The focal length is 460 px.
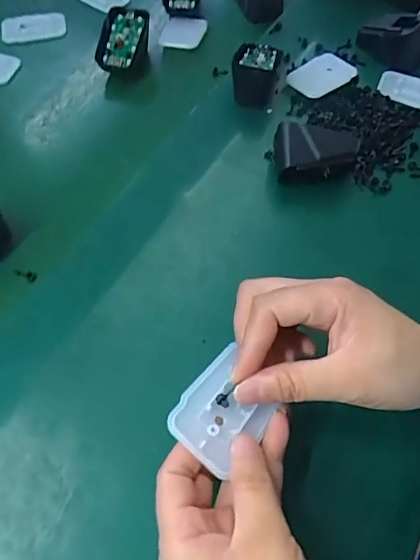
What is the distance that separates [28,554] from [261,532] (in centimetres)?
14.7

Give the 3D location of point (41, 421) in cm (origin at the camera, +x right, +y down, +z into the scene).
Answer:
(-11.0, 9.2, 29.7)

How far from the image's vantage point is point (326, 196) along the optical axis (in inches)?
15.60

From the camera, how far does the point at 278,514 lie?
7.65 inches

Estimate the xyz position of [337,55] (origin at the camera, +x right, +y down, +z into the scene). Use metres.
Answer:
(0.132, -0.232, 0.474)

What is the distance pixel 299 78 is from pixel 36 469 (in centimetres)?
40.5

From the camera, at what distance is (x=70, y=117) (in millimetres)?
435

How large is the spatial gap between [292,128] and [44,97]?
0.253m

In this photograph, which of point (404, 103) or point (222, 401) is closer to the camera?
point (222, 401)

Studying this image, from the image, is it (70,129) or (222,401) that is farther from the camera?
(70,129)

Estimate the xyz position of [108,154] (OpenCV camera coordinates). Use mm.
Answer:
(-99, -122, 444)

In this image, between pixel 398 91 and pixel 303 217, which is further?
pixel 398 91

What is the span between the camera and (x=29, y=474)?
27.7 cm

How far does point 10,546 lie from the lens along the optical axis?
0.835 feet

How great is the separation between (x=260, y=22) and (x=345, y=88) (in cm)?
15.2

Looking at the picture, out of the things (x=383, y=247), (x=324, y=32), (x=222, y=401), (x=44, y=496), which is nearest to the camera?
(x=222, y=401)

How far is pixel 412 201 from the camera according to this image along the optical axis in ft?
1.309

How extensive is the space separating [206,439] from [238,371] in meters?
0.037

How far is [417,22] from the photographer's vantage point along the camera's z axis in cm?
45.2

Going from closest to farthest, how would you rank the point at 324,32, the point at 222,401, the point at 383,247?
1. the point at 222,401
2. the point at 383,247
3. the point at 324,32

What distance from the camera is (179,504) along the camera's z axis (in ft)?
0.686

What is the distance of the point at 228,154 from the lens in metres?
0.408

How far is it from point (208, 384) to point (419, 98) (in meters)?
0.379
